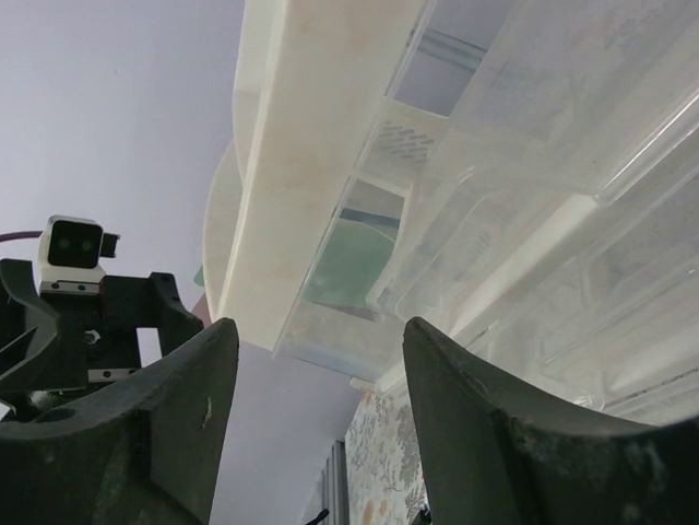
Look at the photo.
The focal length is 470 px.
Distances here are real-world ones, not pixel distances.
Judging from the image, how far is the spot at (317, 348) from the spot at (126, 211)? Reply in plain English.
Straight-line distance, the spot at (317, 348) to the spot at (126, 211): 688 millimetres.
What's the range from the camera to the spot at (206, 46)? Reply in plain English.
The camera is separated from the spot at (206, 46) by 759 millimetres.
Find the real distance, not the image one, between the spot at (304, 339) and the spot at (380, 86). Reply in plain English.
Going straight from the spot at (304, 339) to the spot at (380, 86) covers 154 millimetres.
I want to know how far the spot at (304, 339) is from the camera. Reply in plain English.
The camera is separated from the spot at (304, 339) by 240 millimetres.
